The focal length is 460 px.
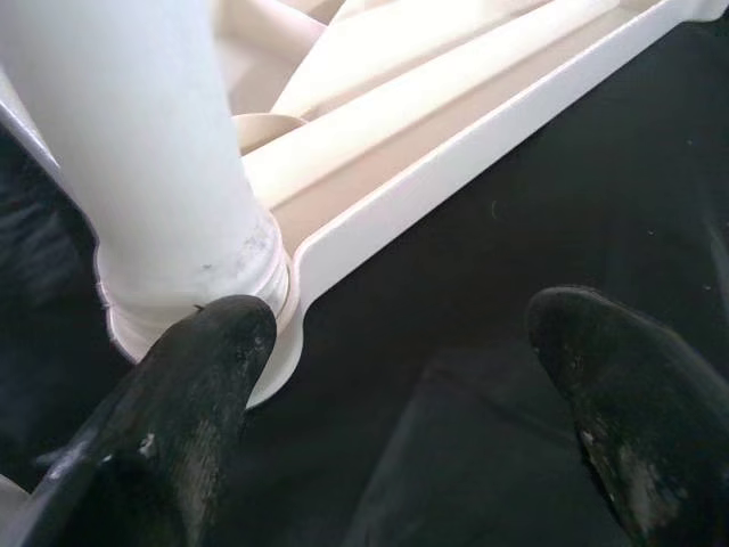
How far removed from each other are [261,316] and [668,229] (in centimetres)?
20.1

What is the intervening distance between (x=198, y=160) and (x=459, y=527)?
0.12m

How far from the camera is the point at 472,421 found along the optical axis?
0.480 ft

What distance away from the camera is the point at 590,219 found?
0.680 feet

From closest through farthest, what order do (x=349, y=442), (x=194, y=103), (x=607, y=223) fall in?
(x=194, y=103), (x=349, y=442), (x=607, y=223)

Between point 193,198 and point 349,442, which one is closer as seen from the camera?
point 193,198

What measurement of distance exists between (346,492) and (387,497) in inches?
0.47

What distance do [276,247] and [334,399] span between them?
59mm

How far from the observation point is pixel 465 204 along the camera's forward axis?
0.665 ft

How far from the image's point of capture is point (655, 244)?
20.2 cm

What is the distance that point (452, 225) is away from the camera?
195mm

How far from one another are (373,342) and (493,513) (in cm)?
6.4

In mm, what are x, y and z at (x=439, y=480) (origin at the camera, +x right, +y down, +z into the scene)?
(23, 63, 135)

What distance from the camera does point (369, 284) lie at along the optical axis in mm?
174

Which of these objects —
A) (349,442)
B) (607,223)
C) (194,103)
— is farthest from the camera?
(607,223)

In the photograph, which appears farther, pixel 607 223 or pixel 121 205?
pixel 607 223

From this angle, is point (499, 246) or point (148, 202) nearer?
point (148, 202)

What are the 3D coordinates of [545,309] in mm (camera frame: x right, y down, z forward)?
(38, 8, 94)

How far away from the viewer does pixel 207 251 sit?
0.10 meters

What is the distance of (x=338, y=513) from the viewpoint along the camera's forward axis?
0.13 meters

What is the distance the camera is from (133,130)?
72mm

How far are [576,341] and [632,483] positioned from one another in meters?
0.02

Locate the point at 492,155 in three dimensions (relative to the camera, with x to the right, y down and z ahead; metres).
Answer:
(0.056, -0.049, 0.196)
